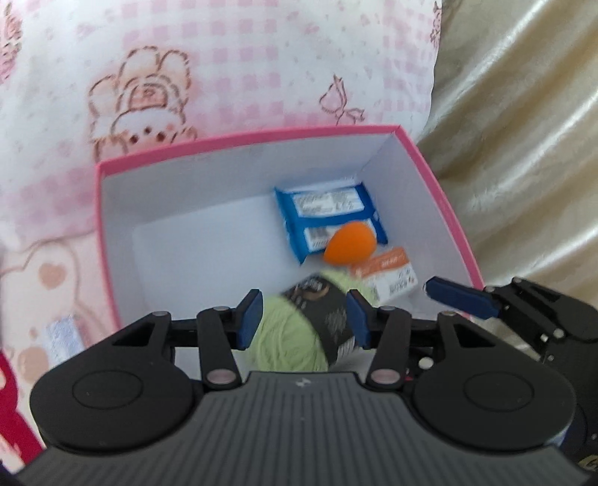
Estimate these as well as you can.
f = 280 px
Operator: Quick one: depth of the blue packet? Answer in mm. A rough figure will do. Digits only.
Robot: 291
Operator: How broad is the orange ball? Answer in mm. A rough figure will do. Digits only.
Robot: 51
Operator: Now find how far the orange ball located at [351, 245] is from the blue packet located at [314, 215]. Answer in mm. A rough figure will do. Digits only.
Robot: 56
